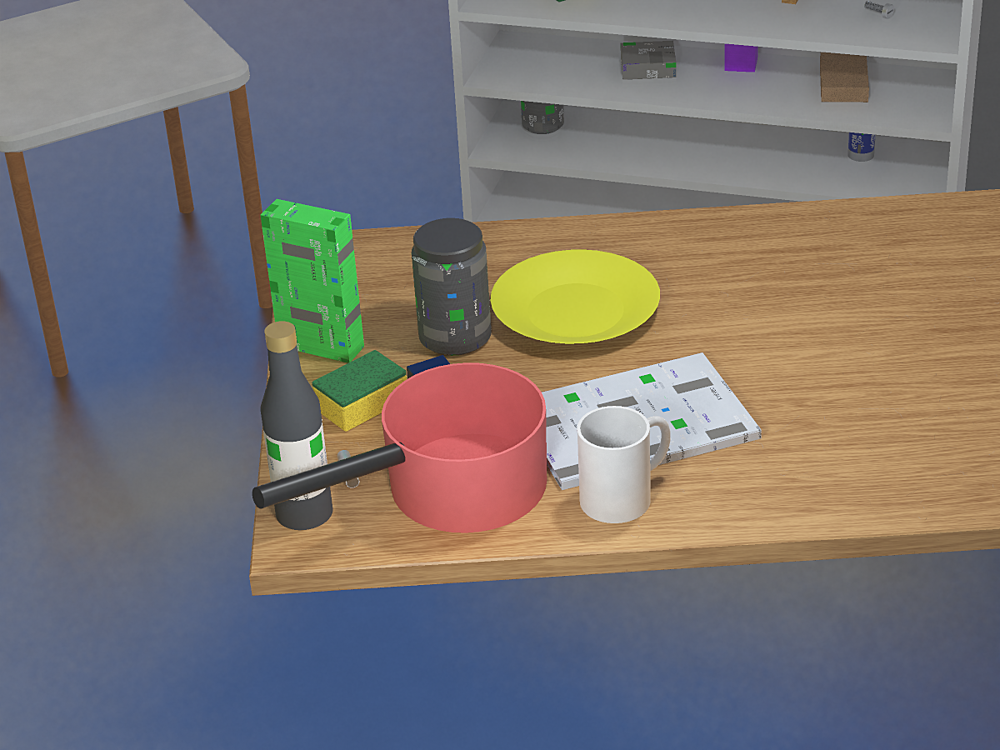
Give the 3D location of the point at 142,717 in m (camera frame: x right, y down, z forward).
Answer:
(-0.488, 0.467, 2.852)

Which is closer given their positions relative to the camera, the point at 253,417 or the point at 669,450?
the point at 669,450

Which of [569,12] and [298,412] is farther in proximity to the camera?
[569,12]

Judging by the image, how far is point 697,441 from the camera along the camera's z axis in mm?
2233

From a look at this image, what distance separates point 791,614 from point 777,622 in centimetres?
2.6

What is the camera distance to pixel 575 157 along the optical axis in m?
3.46

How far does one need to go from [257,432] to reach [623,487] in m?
1.35

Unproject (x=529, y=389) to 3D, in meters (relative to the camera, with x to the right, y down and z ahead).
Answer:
(0.031, 0.015, 2.197)

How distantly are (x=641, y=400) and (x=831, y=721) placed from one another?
2.329ft

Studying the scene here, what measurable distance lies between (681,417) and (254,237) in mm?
1468

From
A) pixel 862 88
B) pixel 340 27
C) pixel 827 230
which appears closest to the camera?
pixel 827 230

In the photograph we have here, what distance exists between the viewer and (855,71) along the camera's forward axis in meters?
3.32

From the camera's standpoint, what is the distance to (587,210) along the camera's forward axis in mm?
3583

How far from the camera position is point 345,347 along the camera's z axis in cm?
238.9

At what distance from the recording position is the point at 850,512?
214.2 cm

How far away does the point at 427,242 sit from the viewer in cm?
234.1

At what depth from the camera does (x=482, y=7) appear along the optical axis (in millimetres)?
3331
